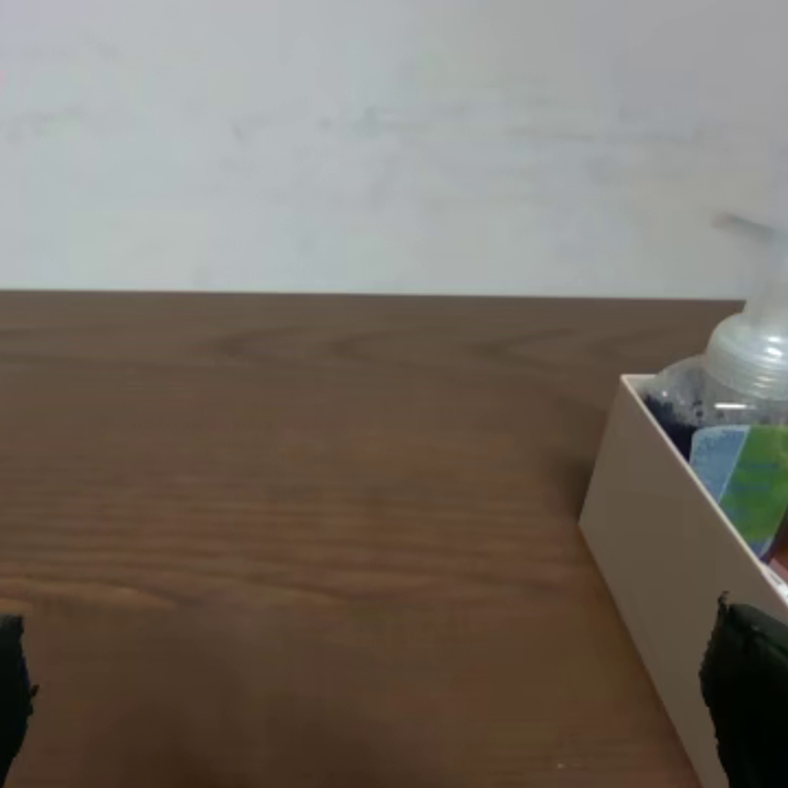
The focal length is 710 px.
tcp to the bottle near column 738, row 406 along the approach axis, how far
7.4 in
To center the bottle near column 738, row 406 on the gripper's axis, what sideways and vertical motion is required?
6.2 in right, 2.3 in down
